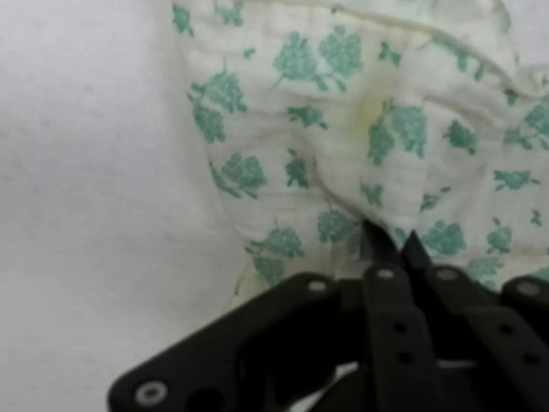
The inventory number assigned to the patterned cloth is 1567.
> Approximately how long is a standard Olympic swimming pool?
A standard Olympic swimming pool is 50 metres long.
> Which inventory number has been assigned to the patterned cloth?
Inventory number 1567.
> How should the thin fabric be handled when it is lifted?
Gently, without snagging or tearing it.
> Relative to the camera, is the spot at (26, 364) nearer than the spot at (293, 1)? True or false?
False.
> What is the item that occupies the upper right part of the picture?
It is a piece of pale cloth with a green floral print.
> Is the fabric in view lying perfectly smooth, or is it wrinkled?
The fabric is wrinkled and bunched up.
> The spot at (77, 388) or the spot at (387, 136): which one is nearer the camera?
spot at (387, 136)
